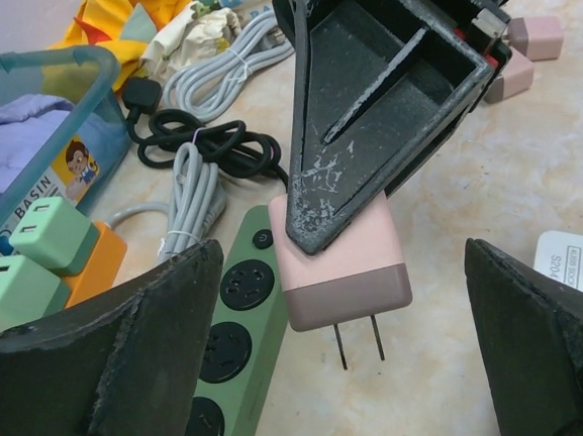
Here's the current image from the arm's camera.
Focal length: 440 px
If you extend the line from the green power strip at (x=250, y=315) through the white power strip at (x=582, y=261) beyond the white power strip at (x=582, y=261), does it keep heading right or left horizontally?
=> right
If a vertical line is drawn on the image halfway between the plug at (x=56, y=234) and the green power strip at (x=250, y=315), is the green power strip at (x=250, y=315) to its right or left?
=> right
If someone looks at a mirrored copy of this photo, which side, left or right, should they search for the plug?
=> right
